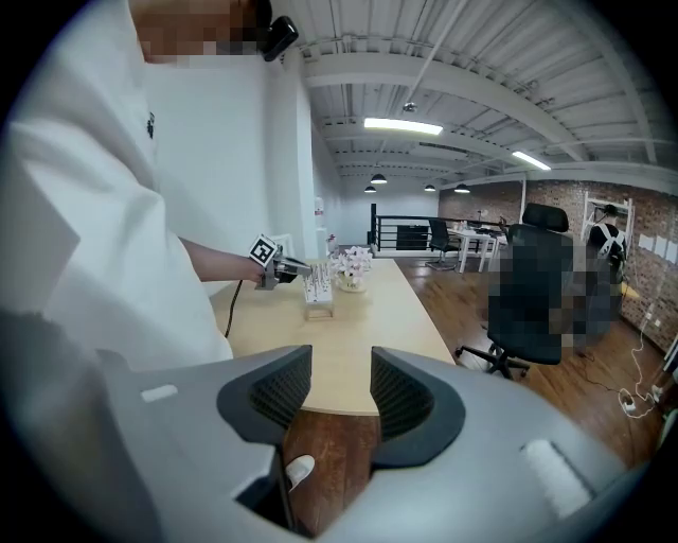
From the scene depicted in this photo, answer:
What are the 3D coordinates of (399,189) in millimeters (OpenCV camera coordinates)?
(2022, -2775, 5024)

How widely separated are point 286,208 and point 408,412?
1.53 metres

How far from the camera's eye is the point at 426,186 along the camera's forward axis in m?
4.81

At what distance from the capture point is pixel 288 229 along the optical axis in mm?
1421

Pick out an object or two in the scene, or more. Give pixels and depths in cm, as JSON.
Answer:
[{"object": "card", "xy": [317, 282], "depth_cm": 51.1}]

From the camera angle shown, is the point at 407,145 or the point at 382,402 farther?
the point at 407,145

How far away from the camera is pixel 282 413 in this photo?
0.07 metres

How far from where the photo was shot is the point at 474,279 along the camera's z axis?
230.1cm

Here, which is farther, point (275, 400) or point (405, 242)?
point (405, 242)

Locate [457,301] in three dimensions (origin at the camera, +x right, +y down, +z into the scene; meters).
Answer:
(1.494, 0.413, 1.791)

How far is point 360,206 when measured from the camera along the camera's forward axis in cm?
530.9

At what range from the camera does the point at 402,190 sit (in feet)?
16.48

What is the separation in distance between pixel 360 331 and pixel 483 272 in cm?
341.6

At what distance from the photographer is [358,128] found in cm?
274.5

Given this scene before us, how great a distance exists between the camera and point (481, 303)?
1.67 meters

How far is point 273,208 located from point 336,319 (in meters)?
1.22

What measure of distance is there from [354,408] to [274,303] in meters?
0.50

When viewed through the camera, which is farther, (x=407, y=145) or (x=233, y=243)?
(x=407, y=145)
